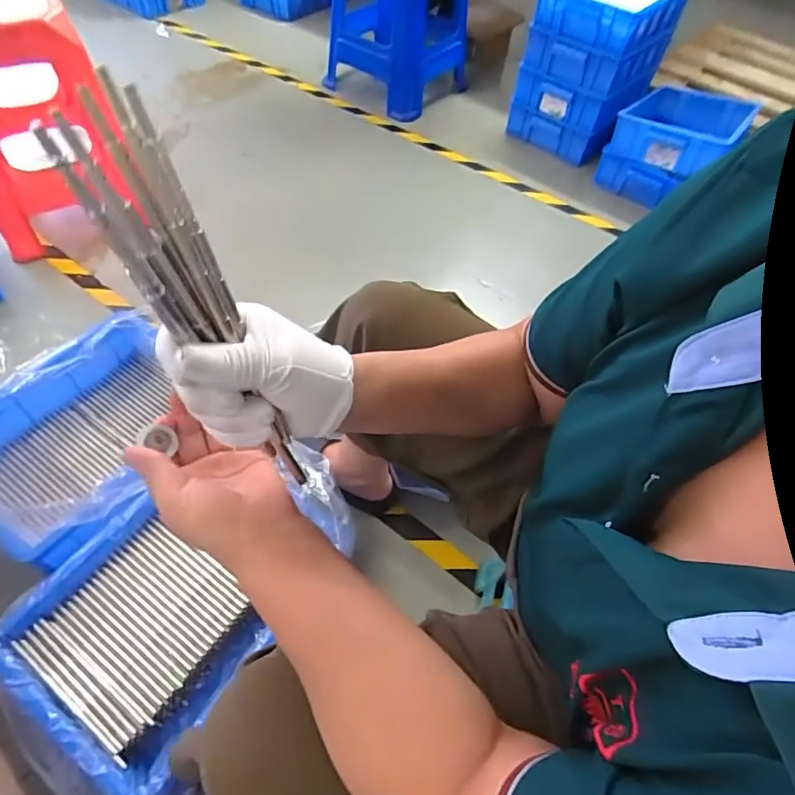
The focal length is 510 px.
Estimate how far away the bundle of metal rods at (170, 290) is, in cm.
28.2
